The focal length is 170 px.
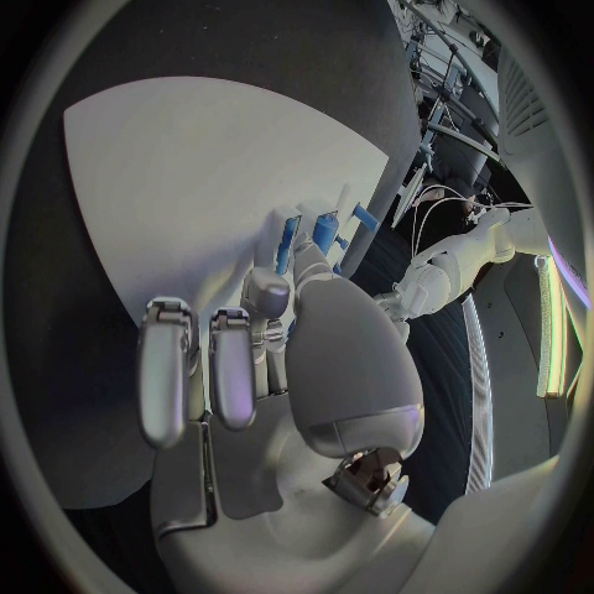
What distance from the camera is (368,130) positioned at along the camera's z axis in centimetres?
15.2

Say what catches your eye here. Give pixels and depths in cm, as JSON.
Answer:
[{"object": "block", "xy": [326, 230], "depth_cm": 14.5}]

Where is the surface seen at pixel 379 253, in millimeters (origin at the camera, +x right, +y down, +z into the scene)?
(928, -373, 1630)

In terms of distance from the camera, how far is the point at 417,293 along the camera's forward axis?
0.297 meters

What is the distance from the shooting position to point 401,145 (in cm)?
27.4

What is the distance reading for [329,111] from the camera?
10.0 cm

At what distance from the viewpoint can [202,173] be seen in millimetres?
67

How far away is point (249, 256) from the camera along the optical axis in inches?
5.10

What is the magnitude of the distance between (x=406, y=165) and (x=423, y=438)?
1.291 m

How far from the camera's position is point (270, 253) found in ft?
0.484

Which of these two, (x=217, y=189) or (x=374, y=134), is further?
(x=374, y=134)

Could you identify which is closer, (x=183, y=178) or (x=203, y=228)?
(x=183, y=178)

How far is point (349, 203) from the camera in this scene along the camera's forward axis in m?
0.211

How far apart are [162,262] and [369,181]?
29.0 cm

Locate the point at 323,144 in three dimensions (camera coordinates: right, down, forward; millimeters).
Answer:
(26, -102, 117)

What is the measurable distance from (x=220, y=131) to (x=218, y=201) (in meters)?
0.031

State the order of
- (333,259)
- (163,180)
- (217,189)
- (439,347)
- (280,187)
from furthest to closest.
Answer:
(439,347) → (333,259) → (280,187) → (217,189) → (163,180)

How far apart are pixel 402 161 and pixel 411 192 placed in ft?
3.972
